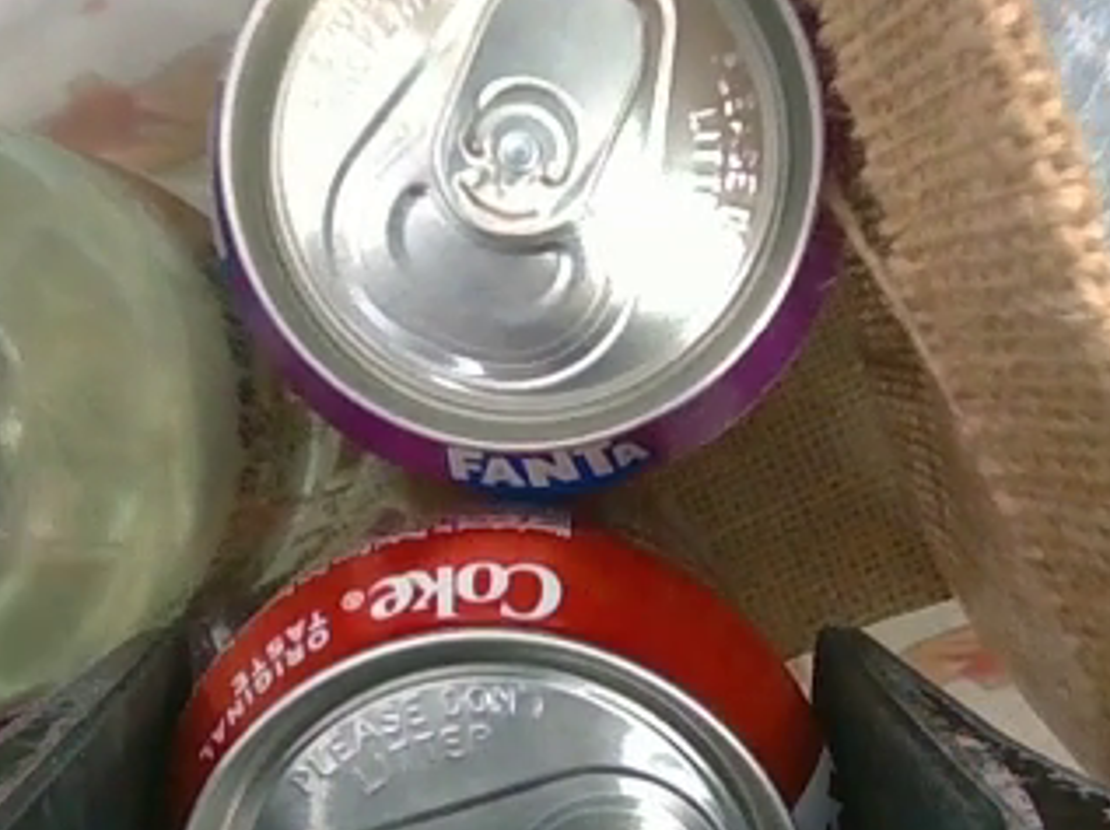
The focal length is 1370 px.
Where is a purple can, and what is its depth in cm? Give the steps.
Pixel: (526, 246)
Edges: (219, 195), (816, 144)
Size in the image = sqrt((816 - 219)^2 + (195 - 144)^2) = 599 px
Real size ≈ 5.4 cm
Depth = focal length * real size / size in the image = 1370 * 5.4 / 599 = 12.4 cm
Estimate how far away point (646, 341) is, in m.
0.124
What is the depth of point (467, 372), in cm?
12.6
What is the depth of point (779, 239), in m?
0.122
